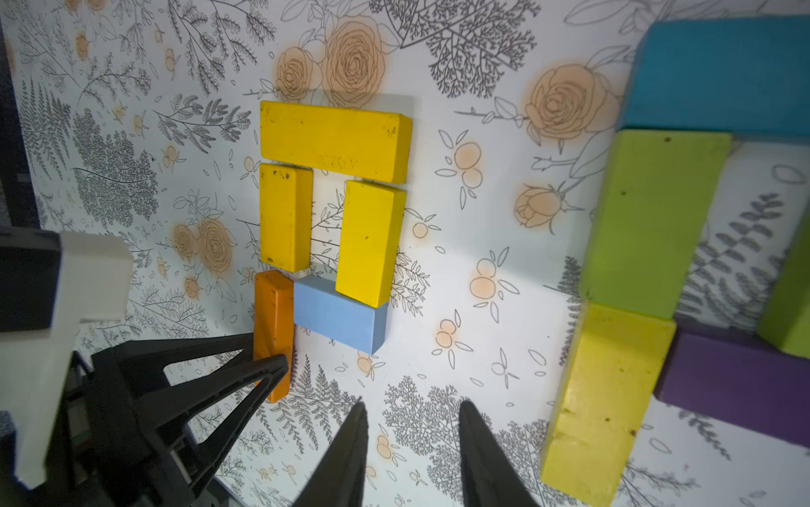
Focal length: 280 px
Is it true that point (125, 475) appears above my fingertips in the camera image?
No.

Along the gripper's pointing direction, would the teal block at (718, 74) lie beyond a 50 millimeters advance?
no

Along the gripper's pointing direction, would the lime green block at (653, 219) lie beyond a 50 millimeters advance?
no

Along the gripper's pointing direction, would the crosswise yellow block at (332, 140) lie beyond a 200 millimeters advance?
no

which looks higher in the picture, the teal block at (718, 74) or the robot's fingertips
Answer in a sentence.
In the picture, the teal block at (718, 74) appears higher than the robot's fingertips.

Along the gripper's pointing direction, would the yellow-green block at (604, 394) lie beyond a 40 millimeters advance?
no

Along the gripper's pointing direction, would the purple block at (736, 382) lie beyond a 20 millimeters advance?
no

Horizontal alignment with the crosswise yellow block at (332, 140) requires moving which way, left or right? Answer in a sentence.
With the gripper as reference, the crosswise yellow block at (332, 140) sits to the left.

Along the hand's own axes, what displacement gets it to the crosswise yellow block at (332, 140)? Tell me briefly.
Shift 41 millimeters left, 72 millimeters up and 94 millimeters forward.

